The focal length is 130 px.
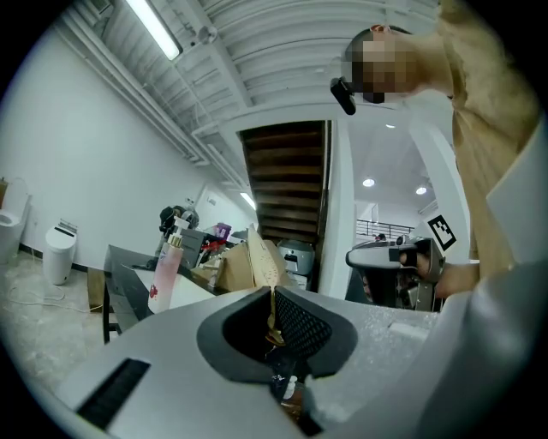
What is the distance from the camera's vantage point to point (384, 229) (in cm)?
609.2

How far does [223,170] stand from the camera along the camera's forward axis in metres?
2.750

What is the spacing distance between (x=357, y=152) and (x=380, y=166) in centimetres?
124.9

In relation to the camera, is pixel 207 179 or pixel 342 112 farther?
pixel 207 179

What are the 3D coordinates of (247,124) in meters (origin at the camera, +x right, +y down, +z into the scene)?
(-0.366, -1.350, 1.561)

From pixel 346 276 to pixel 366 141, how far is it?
452.9cm

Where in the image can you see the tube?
(260, 257)

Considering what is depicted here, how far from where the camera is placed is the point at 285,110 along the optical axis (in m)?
1.271

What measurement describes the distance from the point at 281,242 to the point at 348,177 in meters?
1.199

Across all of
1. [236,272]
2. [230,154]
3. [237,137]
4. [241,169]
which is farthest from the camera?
[241,169]

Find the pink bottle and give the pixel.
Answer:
(164, 276)

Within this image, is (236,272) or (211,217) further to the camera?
(211,217)

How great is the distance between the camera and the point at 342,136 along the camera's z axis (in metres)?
1.101

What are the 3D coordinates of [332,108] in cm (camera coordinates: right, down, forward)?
(65.4, -124.9, 109.9)

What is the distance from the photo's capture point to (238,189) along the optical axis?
11.354 ft

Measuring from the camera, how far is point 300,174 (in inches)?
76.76

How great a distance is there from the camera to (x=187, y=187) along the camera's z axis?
8.170 ft

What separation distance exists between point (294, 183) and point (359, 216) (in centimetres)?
806.8

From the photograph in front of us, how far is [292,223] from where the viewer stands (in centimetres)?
268.8
